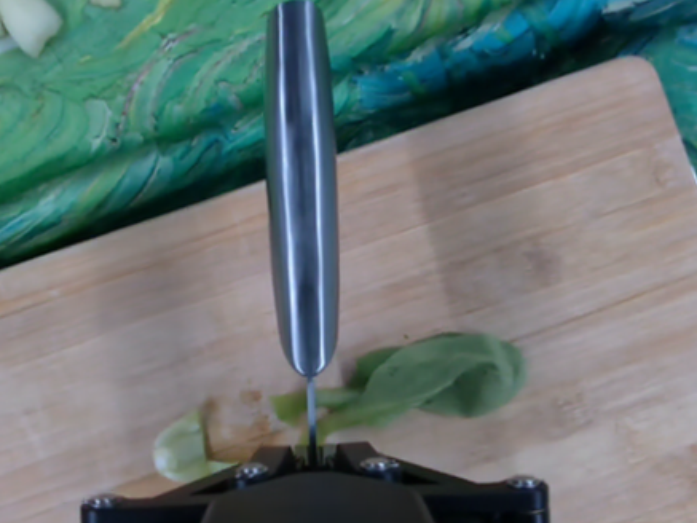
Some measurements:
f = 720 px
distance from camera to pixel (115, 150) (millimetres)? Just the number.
301
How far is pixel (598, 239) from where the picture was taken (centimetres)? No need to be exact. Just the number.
30
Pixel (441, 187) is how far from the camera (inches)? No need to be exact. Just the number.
12
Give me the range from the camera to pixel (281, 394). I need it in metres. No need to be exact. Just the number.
0.29
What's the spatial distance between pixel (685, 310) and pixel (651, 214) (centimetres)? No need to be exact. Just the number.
4
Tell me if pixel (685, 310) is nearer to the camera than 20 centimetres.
No
